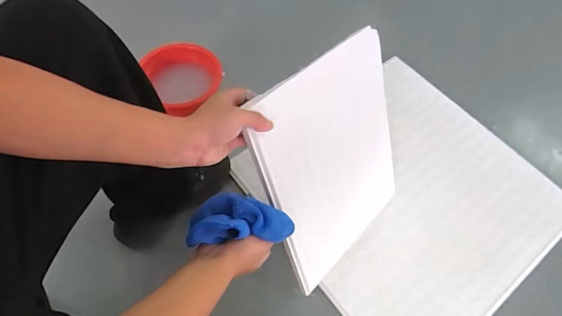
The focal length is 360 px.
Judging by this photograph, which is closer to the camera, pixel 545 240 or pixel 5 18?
pixel 5 18

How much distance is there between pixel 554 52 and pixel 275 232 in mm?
2241

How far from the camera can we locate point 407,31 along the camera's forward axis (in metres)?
1.99

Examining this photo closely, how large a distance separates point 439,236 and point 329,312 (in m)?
0.29

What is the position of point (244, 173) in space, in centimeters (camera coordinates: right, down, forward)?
(-8.7, 3.7, 86.2)

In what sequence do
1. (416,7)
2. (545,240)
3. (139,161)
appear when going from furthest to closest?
(416,7), (545,240), (139,161)

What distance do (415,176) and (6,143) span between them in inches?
30.06

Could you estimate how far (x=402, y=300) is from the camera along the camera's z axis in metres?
0.71

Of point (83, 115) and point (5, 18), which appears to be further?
point (5, 18)

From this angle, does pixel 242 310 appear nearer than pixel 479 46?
Yes

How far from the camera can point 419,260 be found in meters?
0.74

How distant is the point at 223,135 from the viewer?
1.362 ft

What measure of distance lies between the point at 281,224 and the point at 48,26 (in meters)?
0.38

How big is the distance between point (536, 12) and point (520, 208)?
1592 mm

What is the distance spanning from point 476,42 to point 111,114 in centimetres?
218.5

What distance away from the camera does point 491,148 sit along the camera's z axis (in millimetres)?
871

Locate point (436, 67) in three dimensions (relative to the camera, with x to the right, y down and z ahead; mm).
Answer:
(924, -539, 2148)

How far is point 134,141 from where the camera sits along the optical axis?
0.38 metres

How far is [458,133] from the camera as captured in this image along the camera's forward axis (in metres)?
0.89

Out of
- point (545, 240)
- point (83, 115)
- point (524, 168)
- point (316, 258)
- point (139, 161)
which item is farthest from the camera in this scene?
point (524, 168)

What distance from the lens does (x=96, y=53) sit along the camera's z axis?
1.509 ft

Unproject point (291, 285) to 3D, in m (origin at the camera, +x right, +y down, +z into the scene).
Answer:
(0.020, 0.254, 0.717)

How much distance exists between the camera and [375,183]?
0.72 meters
